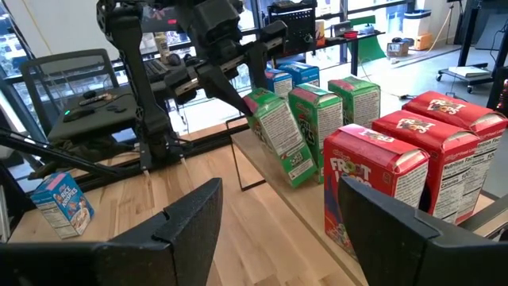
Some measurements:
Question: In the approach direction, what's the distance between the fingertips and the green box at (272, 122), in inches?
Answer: 7.6

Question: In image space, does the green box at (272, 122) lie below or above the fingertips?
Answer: above

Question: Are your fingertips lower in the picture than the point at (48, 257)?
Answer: no

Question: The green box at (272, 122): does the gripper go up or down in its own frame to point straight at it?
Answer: down

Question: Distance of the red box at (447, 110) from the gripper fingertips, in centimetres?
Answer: 21.4

